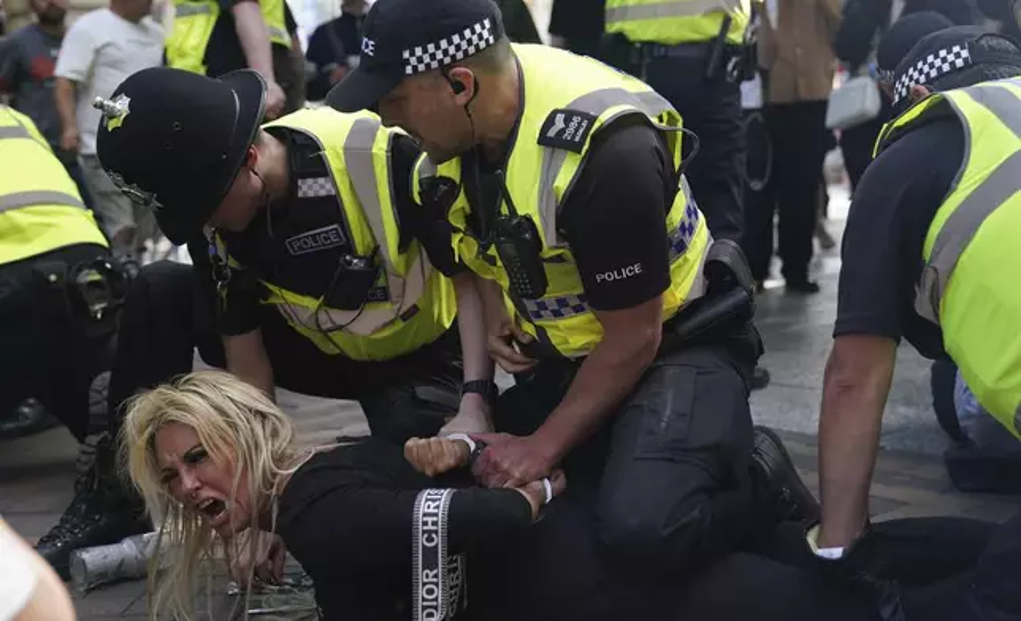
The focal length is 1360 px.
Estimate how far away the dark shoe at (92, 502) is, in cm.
333.8
